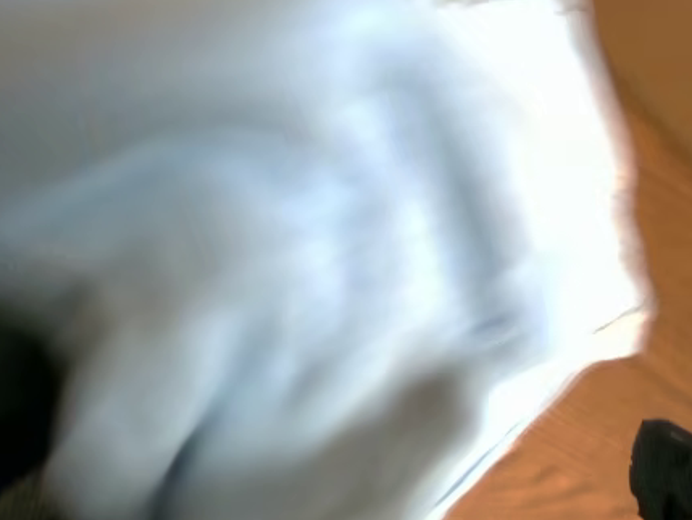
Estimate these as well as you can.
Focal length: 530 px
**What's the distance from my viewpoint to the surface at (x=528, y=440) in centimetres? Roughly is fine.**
31

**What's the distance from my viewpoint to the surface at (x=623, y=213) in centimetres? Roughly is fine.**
35

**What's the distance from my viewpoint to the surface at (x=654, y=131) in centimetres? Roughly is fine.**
37

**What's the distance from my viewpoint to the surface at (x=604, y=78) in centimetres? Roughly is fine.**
35

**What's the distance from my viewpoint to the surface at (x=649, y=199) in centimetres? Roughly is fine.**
36

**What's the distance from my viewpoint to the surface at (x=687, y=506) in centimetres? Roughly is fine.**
8

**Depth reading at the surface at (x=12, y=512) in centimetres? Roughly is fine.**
7

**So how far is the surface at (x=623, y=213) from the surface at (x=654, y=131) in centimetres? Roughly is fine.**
7

